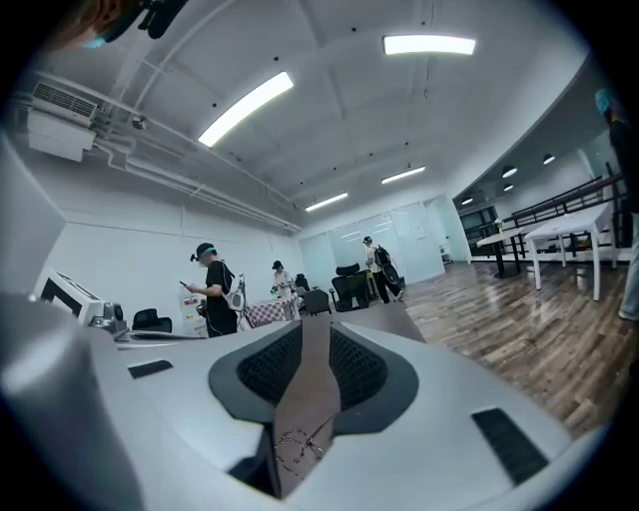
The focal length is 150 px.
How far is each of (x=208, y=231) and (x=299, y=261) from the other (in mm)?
3160

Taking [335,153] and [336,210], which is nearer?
[335,153]

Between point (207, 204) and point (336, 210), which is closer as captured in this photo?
point (207, 204)

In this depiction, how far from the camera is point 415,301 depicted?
8.501ft

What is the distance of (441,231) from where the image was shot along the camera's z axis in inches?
161.69

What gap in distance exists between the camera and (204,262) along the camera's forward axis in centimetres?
145.4

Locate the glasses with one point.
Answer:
(301, 442)

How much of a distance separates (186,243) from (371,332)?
2869 mm

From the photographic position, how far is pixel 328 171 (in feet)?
12.751

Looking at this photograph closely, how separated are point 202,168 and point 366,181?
14.717 ft

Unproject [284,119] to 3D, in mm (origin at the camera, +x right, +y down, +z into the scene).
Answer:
(-560, -2294, 2124)

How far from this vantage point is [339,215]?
16.101 feet

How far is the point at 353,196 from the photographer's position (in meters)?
4.820

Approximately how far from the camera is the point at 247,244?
3.328 m

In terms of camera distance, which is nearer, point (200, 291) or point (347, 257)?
point (200, 291)

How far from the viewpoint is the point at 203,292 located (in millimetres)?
1229

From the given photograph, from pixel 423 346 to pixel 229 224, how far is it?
3550 millimetres

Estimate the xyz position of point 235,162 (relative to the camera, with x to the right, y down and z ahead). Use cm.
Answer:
(-170.2, -184.7, 268.7)
